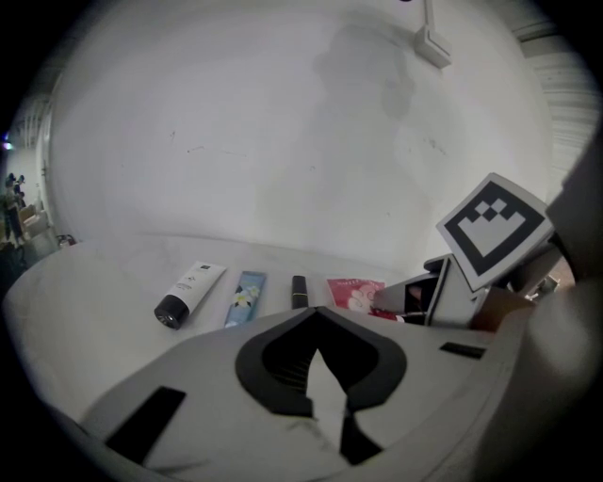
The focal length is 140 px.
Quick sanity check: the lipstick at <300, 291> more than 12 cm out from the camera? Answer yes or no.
yes
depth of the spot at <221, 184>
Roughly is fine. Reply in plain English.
24 cm or so.
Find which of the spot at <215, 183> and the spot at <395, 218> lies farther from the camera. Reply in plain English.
The spot at <395, 218> is the more distant one.
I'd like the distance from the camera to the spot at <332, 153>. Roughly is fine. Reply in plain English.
23 cm, roughly.
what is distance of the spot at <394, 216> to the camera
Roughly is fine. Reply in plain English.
Looks like 29 cm.
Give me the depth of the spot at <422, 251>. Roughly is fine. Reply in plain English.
Roughly 32 cm.
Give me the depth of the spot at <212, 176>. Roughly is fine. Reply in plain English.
Depth: 23 cm.
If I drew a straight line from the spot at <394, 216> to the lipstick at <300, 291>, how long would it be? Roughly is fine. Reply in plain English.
~26 cm
